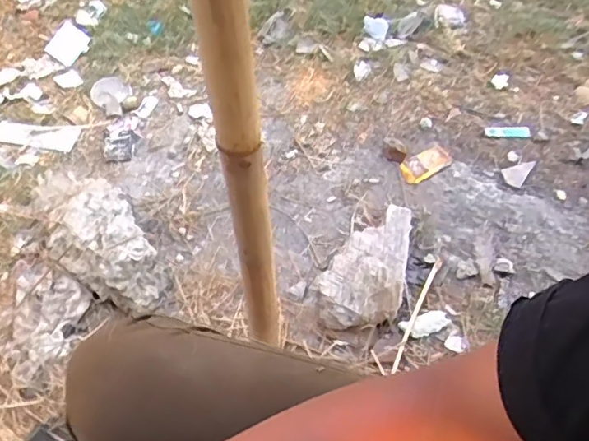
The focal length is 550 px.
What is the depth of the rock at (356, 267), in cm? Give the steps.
Endpoints: (390, 204), (390, 320)
True size ≈ 20.3 cm
Size in pixels = 320 - 204 = 116 px
Distance from the camera = focal length × true size / size in pixels = 550 × 20.3 / 116 = 96.2 cm
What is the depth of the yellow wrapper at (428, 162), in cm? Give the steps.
Endpoints: (402, 176), (448, 152)
True size ≈ 11.1 cm
Size in pixels = √((448 - 402)² + (176 - 152)²) = 52 px
Distance from the camera = focal length × true size / size in pixels = 550 × 11.1 / 52 = 117.4 cm
